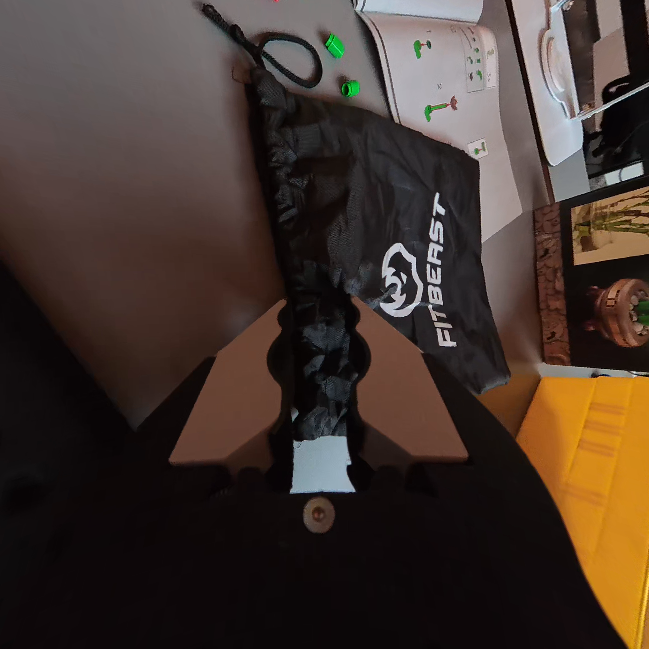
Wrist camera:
Is the spot at [530, 447] nearer the camera than the spot at [340, 226], or is it the reverse? Tell me briefly.
The spot at [340, 226] is closer.
So how far away from us is the spot at [492, 79] in this picture? Tell me briefly.
Depth: 276 millimetres.
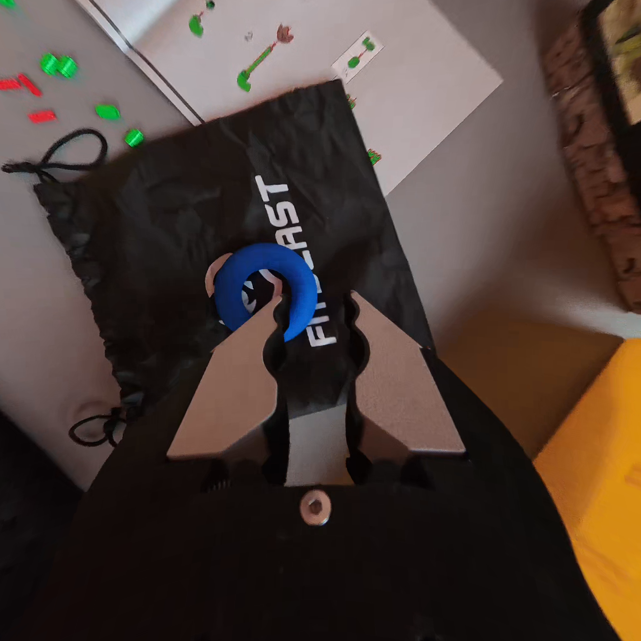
So how far away from us is the spot at [47, 546] in this picture? Tell me briefly.
Depth: 173 millimetres.
